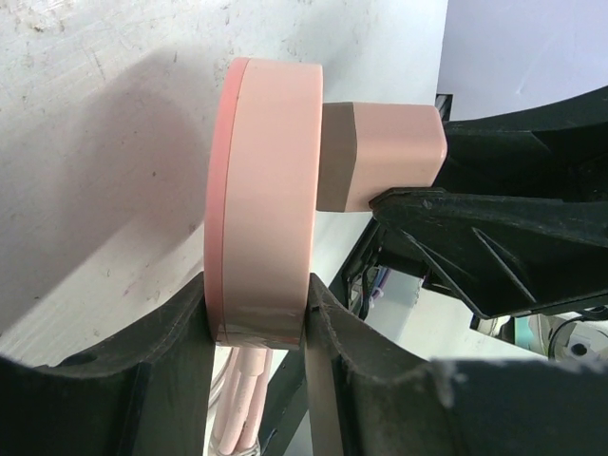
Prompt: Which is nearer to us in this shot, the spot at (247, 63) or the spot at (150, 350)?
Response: In the depth comparison of the spot at (247, 63) and the spot at (150, 350), the closer one is the spot at (150, 350).

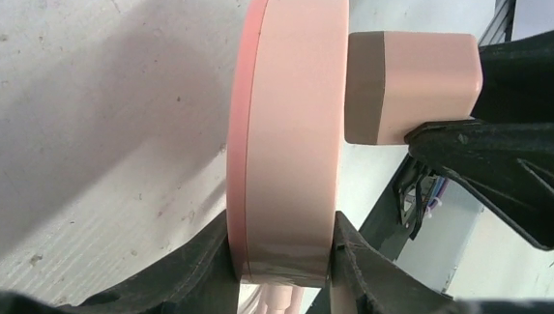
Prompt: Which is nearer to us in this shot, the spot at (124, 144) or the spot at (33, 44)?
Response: In the depth comparison of the spot at (124, 144) and the spot at (33, 44), the closer one is the spot at (33, 44).

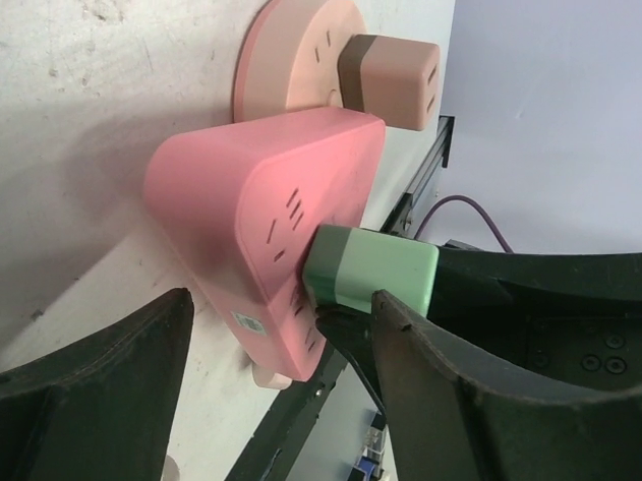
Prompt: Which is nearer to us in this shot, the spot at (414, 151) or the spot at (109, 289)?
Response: In the depth comparison of the spot at (414, 151) and the spot at (109, 289), the closer one is the spot at (109, 289).

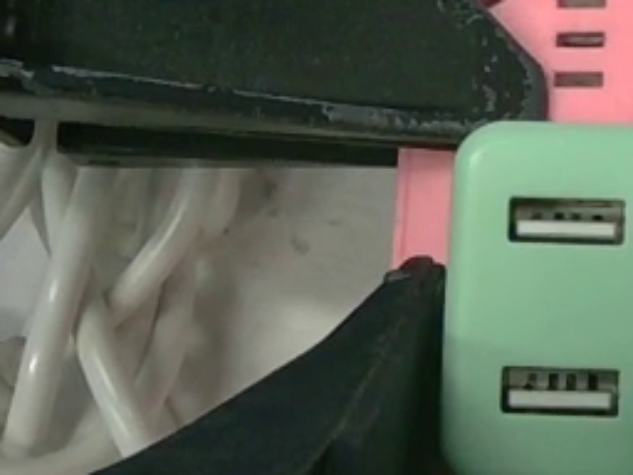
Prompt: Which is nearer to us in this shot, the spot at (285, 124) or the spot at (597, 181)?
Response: In the depth comparison of the spot at (285, 124) and the spot at (597, 181), the closer one is the spot at (597, 181).

